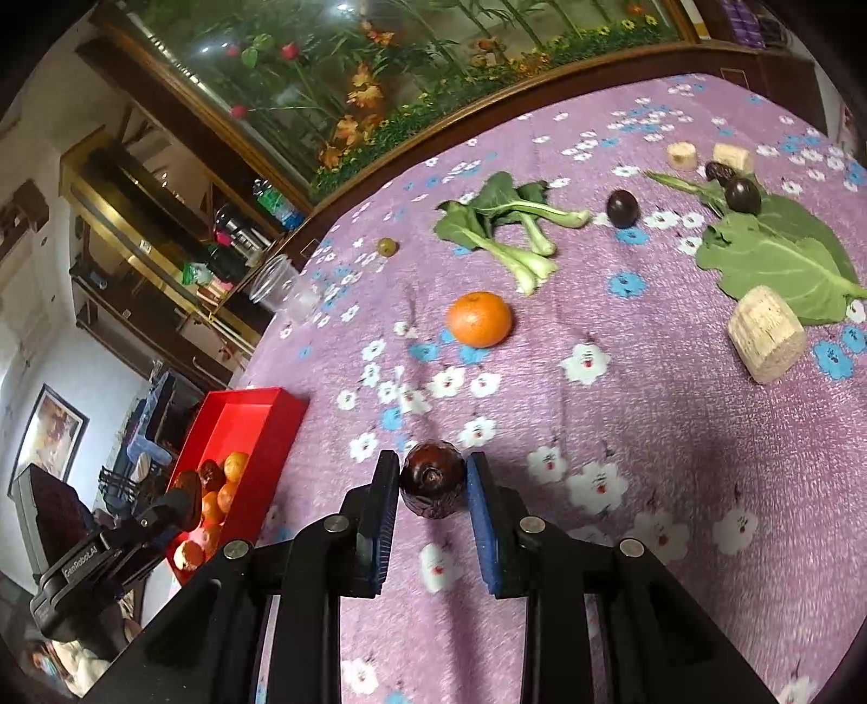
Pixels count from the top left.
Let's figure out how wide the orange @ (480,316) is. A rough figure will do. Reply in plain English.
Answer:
To grasp the orange @ (480,316), the gripper must open about 35 millimetres.
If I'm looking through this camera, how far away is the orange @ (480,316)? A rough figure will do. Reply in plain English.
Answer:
The orange @ (480,316) appears at a camera distance of 185 millimetres.
